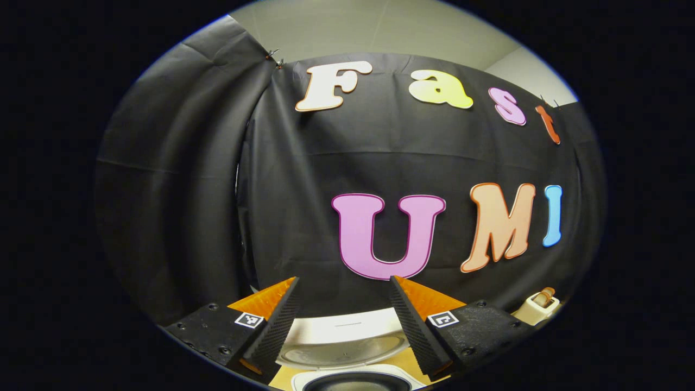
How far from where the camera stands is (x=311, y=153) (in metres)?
0.530

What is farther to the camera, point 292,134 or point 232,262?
point 292,134

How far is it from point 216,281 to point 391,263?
51.7cm

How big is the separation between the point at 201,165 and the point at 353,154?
441 mm

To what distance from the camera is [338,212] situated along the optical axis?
51.0 centimetres

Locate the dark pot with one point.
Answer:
(355, 383)

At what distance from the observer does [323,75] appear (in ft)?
1.787

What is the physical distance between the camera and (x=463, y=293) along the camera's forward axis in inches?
16.00

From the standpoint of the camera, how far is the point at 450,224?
1.422 ft

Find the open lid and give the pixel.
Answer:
(341, 345)

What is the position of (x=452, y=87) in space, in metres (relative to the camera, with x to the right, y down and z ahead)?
(0.417, -0.494, 0.447)

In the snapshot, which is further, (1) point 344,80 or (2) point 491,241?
(1) point 344,80

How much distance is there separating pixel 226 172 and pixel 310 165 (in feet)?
0.870

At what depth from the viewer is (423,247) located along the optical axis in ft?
1.469

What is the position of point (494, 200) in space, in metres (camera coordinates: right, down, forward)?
(0.465, 0.007, 0.398)

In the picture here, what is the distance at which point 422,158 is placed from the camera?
0.459m

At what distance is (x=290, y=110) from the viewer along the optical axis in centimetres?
54.7

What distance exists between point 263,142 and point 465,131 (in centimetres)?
66.8

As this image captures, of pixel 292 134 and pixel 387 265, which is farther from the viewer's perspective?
pixel 292 134
